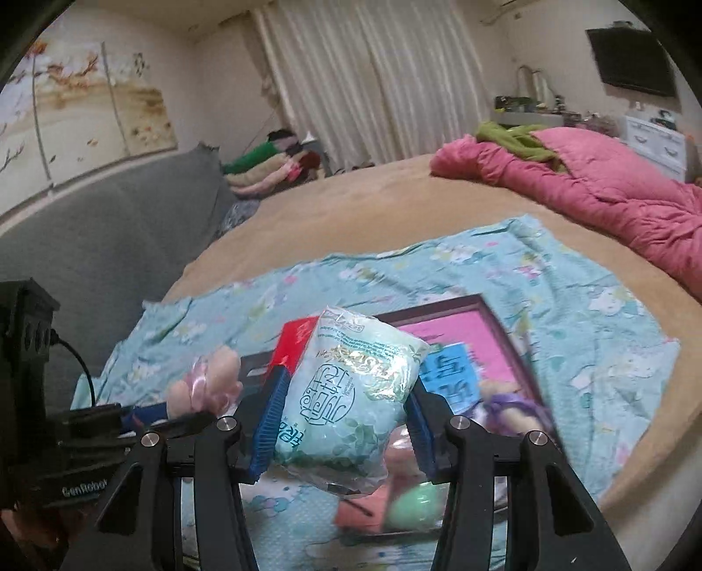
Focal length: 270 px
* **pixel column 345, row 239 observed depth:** 767 millimetres.
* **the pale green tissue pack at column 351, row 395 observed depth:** 92 millimetres.
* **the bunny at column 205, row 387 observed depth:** 141 millimetres.
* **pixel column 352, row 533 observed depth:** 176 millimetres.
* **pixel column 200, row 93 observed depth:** 1804 millimetres.
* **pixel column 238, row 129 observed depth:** 2257 millimetres.
